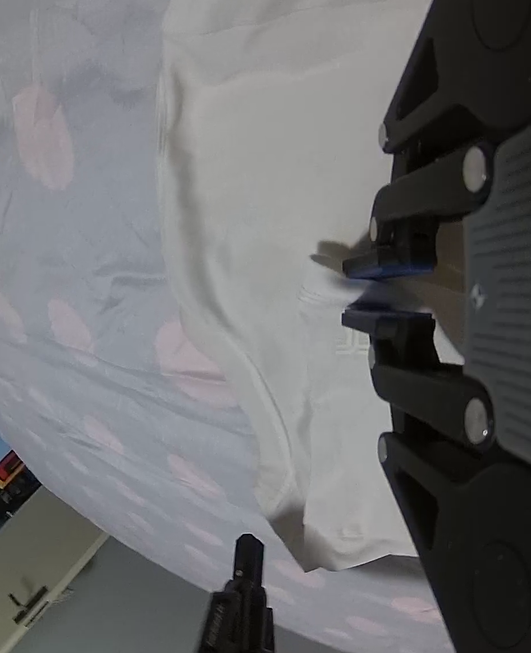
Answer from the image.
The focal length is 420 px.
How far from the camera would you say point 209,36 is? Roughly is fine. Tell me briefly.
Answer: Roughly 12 centimeters.
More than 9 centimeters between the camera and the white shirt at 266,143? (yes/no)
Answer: Yes.
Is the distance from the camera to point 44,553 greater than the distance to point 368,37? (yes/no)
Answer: Yes.
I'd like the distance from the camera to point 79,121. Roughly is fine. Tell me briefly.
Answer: Approximately 20 centimeters.
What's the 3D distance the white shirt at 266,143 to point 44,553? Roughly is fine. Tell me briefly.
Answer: approx 238 centimeters
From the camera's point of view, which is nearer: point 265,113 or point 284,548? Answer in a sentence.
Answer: It's point 265,113.
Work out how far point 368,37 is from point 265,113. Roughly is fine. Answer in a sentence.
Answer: They're about 5 centimeters apart.
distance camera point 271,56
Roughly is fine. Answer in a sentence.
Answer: It's 13 centimeters away.
